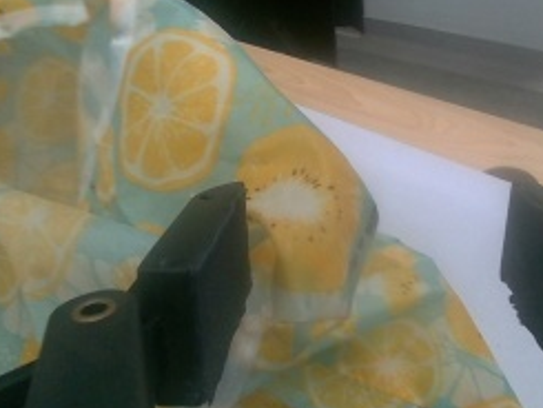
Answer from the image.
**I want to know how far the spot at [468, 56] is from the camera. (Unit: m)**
1.657 meters

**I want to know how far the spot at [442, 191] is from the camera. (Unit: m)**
0.351 meters

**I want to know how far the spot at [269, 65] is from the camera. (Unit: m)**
0.574 meters

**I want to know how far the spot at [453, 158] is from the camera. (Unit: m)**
0.397 meters

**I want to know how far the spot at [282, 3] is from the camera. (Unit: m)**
1.377 meters

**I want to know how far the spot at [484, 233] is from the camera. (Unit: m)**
0.315 meters

